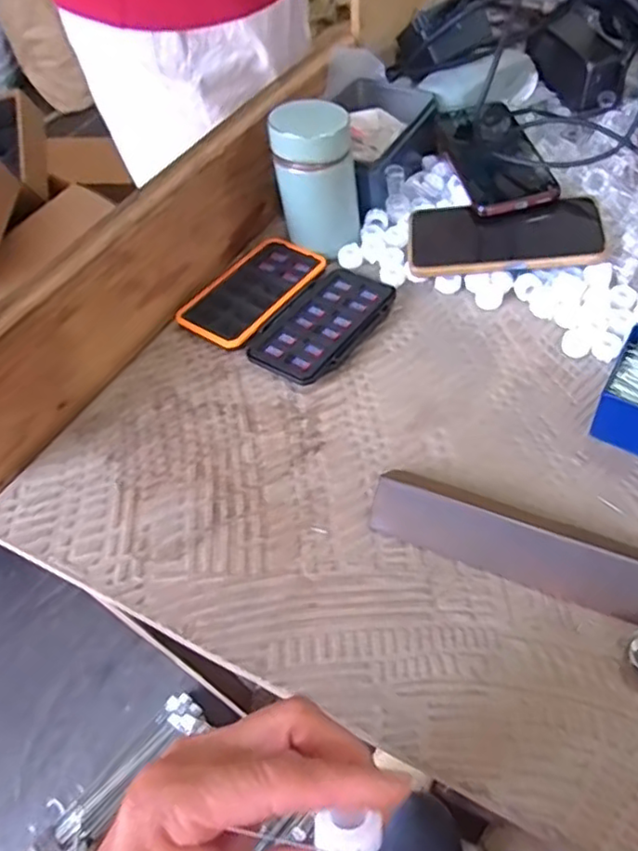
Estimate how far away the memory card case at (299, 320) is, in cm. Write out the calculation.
Endpoints: (177, 320), (394, 290)
Actual span ≈ 18.5 cm
Span in pixels = √((394 − 177)² + (320 − 290)²) = 219 px
Focal length ≈ 630 px
Depth = focal length × actual span ÷ span in pixels = 630 × 18.5 ÷ 219 = 53.2 cm
